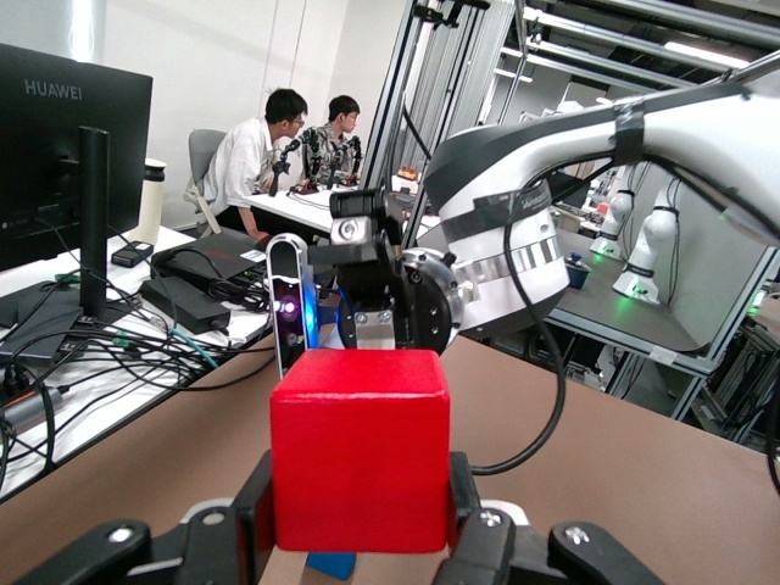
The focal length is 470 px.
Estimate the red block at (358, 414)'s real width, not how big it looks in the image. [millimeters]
Width-wise, the red block at (358, 414) comes in at 48 millimeters.
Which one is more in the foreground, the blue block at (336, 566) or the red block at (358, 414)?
Between the blue block at (336, 566) and the red block at (358, 414), the one that comes first in depth is the red block.
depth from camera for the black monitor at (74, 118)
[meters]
The black monitor at (74, 118) sits 0.784 meters from the camera.
